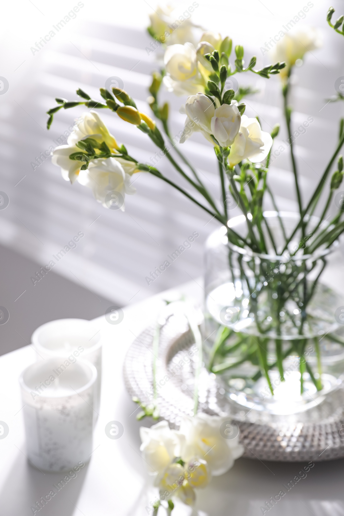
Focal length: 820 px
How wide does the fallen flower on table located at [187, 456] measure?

Approx. 8.0 cm

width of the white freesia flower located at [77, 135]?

Approx. 5.2 cm

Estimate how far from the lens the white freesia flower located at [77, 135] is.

Approx. 65.7 cm

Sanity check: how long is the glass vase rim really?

Approx. 11.7 cm

